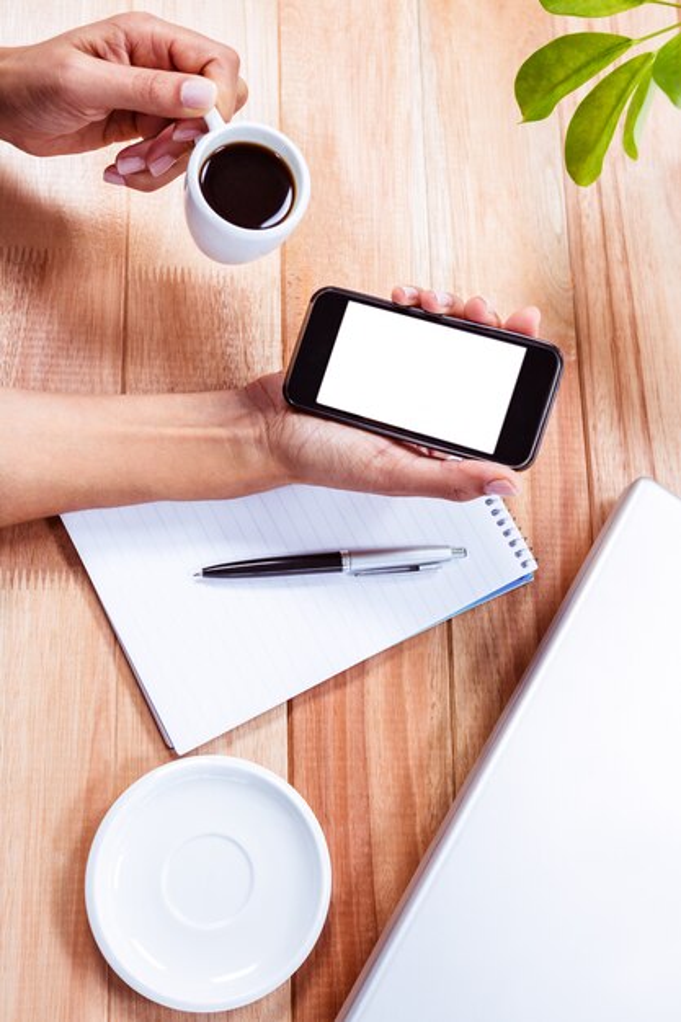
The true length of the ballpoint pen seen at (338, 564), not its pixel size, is 13.2 cm.
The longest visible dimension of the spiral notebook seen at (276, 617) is 20.3 cm.
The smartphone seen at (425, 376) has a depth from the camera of 66.0 cm.
